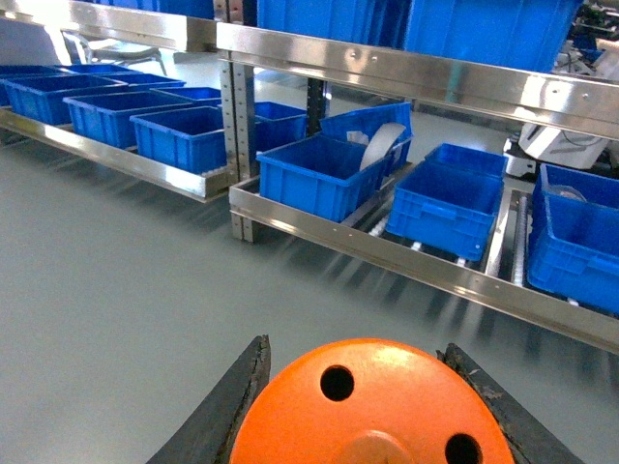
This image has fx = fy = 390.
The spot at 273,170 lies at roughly 1.36m from the camera.
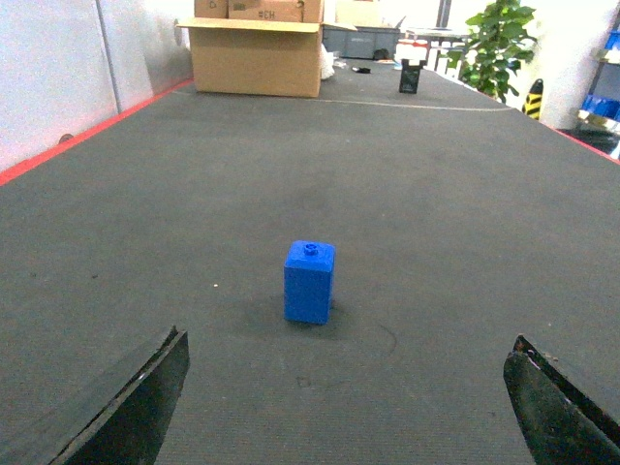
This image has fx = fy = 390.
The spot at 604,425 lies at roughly 0.07m from the camera.
